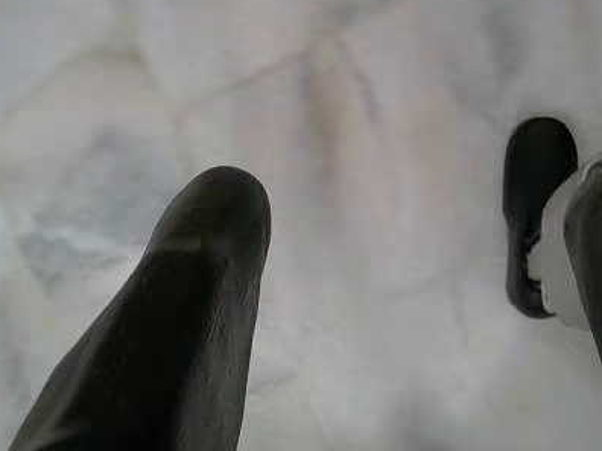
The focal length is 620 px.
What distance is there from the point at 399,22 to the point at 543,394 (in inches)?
16.72

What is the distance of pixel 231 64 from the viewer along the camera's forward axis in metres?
0.693

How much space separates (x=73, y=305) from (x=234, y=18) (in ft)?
1.326

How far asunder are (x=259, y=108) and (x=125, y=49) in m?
0.177

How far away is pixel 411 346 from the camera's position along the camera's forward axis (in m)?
0.678

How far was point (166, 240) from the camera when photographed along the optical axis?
79 millimetres

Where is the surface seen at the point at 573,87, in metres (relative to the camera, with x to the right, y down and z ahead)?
(0.277, -0.141, 0.595)

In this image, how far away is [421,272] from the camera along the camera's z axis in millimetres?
663

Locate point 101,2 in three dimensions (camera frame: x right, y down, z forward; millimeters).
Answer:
(-232, -261, 734)

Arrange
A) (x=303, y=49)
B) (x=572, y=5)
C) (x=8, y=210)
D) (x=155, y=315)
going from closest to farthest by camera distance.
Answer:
(x=155, y=315) → (x=572, y=5) → (x=303, y=49) → (x=8, y=210)

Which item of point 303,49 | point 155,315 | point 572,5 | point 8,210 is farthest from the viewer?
point 8,210

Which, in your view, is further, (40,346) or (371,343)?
(40,346)

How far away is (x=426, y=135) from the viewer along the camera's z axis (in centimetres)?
64.2

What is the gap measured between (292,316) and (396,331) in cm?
11.8

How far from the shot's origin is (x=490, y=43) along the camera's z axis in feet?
2.012

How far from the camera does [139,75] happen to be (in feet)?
2.386

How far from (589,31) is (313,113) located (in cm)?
30.0

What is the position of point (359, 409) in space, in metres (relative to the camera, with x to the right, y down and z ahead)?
(0.066, 0.206, 0.706)

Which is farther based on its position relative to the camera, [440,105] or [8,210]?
[8,210]

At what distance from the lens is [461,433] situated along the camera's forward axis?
675 mm

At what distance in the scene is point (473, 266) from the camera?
64.6cm

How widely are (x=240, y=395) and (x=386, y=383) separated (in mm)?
631

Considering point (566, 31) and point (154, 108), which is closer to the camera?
point (566, 31)
